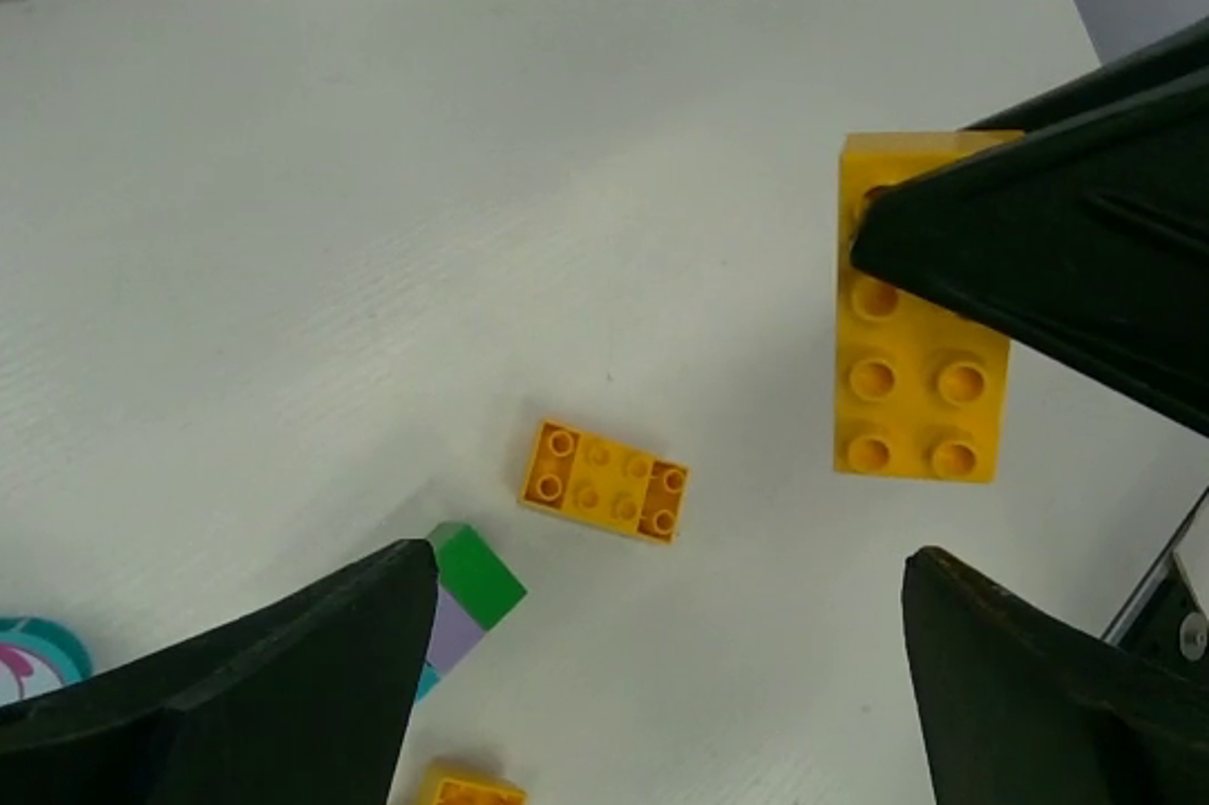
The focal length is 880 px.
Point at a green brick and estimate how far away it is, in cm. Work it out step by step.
Position in the image: (477, 578)
Endpoints: (450, 591), (492, 551)
Size in the image = sqrt((492 - 450)^2 + (591 - 551)^2) = 58 px
Physical size ≈ 1.8 cm
Depth = focal length * physical size / size in the image = 880 * 1.8 / 58 = 27.3 cm
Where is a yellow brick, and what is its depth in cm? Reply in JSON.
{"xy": [919, 381], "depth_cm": 15.5}
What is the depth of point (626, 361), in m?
0.347
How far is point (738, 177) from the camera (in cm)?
37.8
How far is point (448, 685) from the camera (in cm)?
30.6
